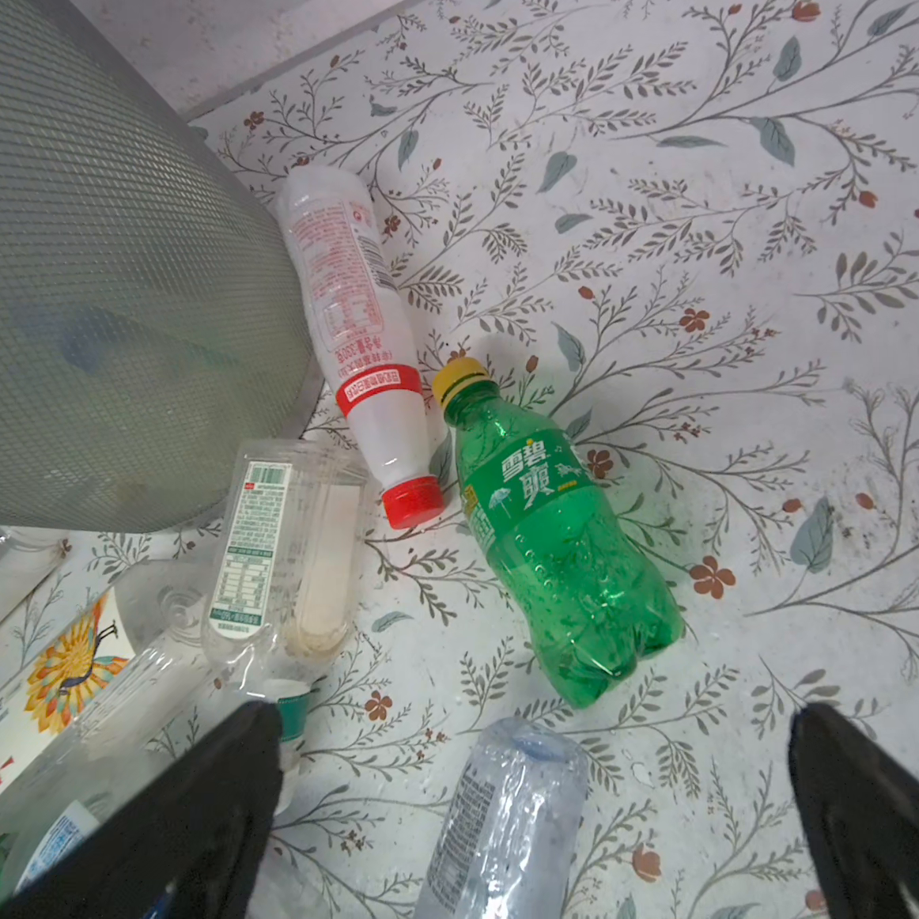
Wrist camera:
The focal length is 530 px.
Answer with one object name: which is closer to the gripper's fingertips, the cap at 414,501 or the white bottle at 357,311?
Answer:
the cap
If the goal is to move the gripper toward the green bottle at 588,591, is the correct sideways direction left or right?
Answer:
right
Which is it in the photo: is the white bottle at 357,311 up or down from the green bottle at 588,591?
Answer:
up
